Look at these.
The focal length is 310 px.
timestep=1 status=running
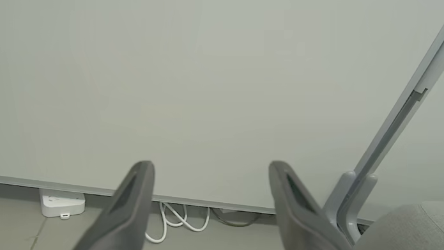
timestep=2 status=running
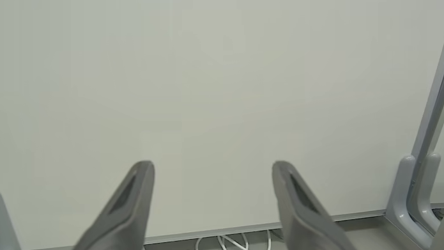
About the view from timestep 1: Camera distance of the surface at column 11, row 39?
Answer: Looks like 54.4cm.
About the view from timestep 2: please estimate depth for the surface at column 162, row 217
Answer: That's 69.7cm.
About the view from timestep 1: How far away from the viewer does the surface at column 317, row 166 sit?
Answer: The camera is 81.0cm from the surface at column 317, row 166.
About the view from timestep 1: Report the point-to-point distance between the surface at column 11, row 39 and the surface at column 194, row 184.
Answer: About 46.8cm apart.
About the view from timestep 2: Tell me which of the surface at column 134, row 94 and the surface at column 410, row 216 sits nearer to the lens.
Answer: Closer: the surface at column 134, row 94
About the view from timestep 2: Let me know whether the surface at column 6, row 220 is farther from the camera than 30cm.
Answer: Yes.
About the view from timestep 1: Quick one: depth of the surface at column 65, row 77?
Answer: Depth: 59.0cm.
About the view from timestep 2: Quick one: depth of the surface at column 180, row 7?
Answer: I'd estimate 55.1cm.
